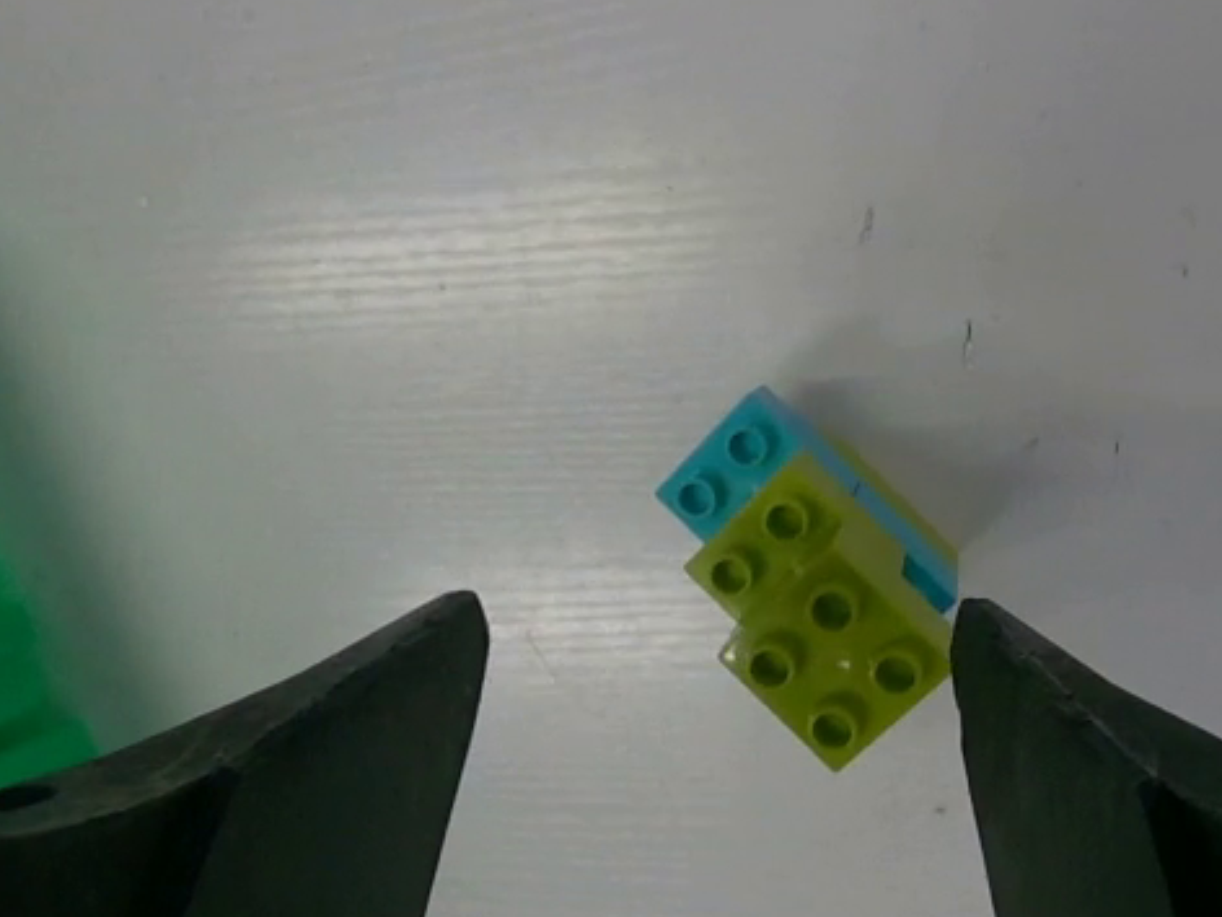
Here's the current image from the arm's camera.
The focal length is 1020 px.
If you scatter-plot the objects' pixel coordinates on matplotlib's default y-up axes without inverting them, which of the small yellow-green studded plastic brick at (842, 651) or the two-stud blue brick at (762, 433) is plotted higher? the small yellow-green studded plastic brick
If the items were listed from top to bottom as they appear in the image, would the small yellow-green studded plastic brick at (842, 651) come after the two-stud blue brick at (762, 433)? yes
